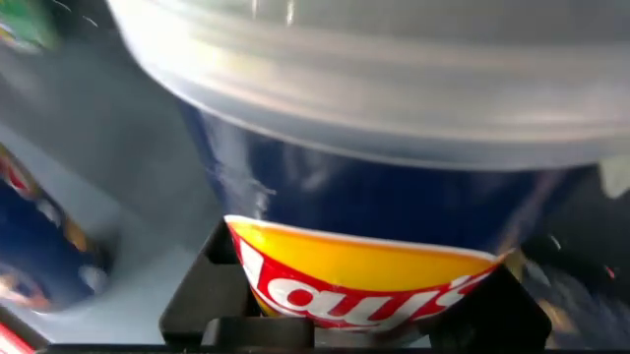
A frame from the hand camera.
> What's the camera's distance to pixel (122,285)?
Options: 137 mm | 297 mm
297 mm
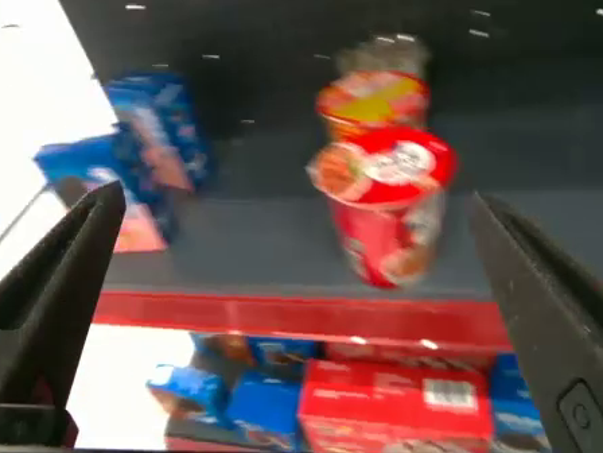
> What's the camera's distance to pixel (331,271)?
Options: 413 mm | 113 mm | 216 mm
413 mm
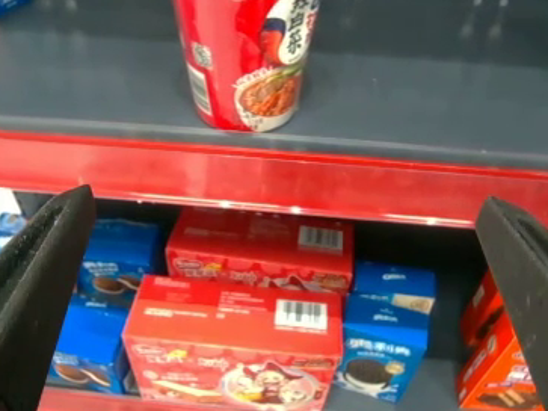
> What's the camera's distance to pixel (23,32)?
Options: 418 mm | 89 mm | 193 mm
418 mm
